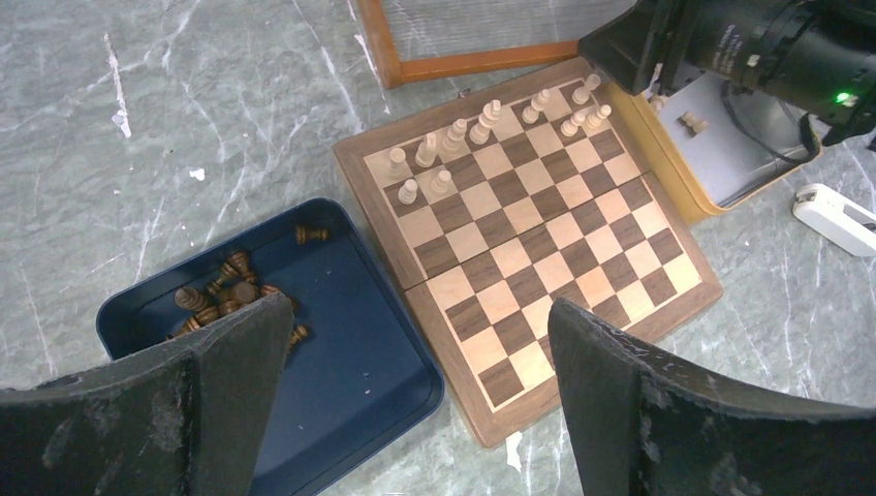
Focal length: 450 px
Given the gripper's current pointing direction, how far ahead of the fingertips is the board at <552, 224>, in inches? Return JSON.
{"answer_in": 8.0}
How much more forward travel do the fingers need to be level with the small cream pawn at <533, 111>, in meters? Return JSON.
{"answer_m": 0.296}
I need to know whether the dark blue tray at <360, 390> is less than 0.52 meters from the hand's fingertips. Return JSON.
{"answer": true}
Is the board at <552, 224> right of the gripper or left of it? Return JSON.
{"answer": "right"}
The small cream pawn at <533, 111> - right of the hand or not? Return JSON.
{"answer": true}
